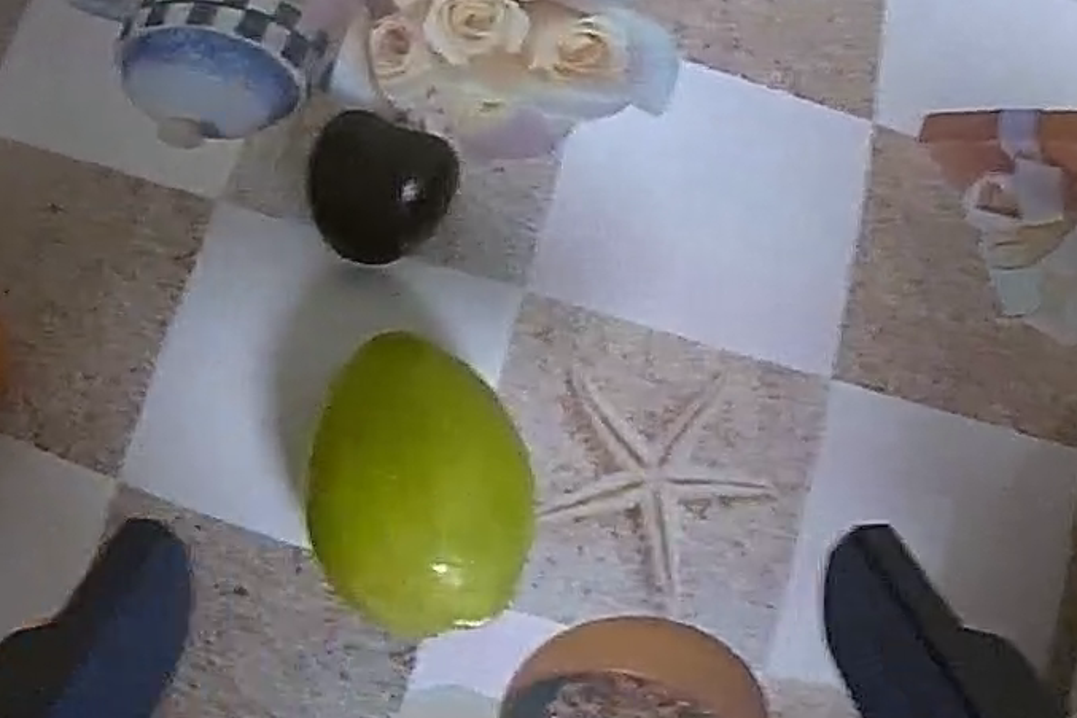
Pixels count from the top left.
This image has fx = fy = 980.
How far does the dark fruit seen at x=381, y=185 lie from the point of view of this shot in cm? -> 17.9 cm
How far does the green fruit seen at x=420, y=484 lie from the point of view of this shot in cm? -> 15.1 cm
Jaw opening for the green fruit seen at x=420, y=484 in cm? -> 3.8 cm
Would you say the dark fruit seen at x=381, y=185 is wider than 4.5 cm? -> nope
